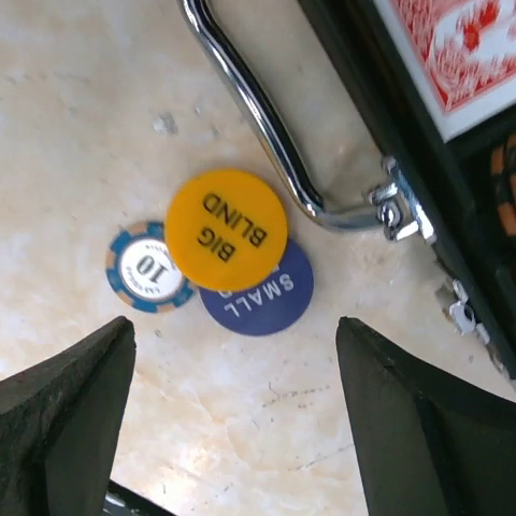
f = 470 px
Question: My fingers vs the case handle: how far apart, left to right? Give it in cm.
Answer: right: 5.1 centimetres

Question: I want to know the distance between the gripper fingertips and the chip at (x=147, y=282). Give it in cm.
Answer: 6.4 centimetres

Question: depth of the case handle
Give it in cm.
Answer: 15.4 centimetres

